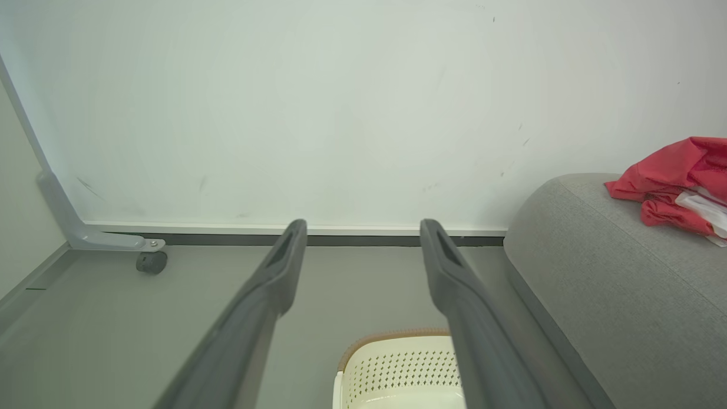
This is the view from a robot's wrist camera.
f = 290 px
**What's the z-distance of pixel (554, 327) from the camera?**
about 56.5 cm

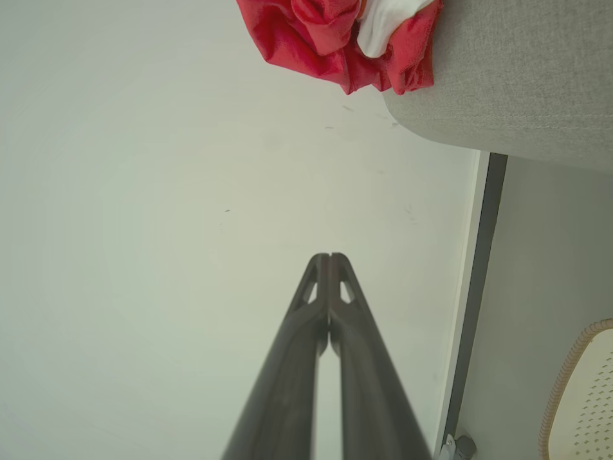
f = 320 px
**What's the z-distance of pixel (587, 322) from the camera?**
about 45.6 cm

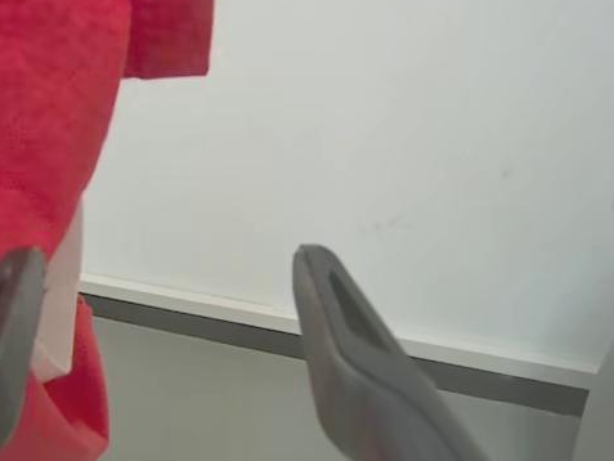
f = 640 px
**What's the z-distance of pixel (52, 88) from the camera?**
about 13.2 cm

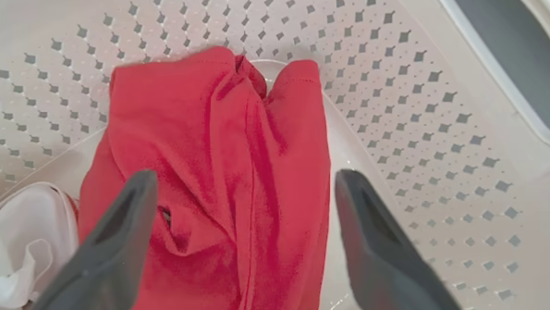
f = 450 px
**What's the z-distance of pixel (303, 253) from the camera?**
about 22.0 cm

